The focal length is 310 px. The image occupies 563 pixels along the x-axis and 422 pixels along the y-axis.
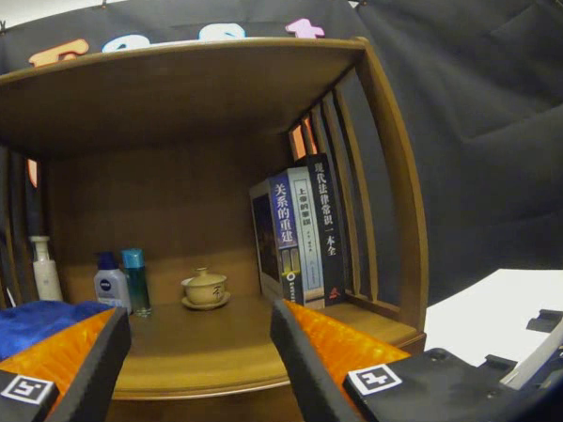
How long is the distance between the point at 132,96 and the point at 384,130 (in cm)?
32.2

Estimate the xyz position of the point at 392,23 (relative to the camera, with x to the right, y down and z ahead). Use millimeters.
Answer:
(679, -1078, 1261)

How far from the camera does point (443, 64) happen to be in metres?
1.067

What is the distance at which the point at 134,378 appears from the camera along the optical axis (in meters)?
0.262

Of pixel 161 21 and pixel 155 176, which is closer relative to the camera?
pixel 155 176

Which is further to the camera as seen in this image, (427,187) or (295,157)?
(427,187)

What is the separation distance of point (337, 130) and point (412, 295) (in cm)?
30.0

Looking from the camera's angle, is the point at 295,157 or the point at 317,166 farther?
the point at 295,157

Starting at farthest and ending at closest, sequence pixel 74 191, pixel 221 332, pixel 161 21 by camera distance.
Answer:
1. pixel 161 21
2. pixel 74 191
3. pixel 221 332

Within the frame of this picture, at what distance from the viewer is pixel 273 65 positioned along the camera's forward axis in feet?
1.112

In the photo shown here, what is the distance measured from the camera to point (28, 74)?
0.212 meters

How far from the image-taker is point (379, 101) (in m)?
0.340

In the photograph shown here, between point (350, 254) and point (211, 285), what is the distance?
9.43 inches

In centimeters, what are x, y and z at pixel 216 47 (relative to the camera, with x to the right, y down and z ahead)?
(-5.8, -19.6, 27.6)

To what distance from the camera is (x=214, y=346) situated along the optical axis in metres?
0.362

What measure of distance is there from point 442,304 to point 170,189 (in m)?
0.755

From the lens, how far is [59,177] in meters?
0.518

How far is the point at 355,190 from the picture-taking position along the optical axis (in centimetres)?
43.2

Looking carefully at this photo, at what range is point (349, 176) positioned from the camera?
456 millimetres

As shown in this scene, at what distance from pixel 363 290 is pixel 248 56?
40.2cm

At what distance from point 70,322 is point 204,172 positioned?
1.413ft

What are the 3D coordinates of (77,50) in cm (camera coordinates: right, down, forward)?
(-81.5, -78.4, 91.1)

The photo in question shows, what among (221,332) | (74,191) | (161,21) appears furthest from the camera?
(161,21)
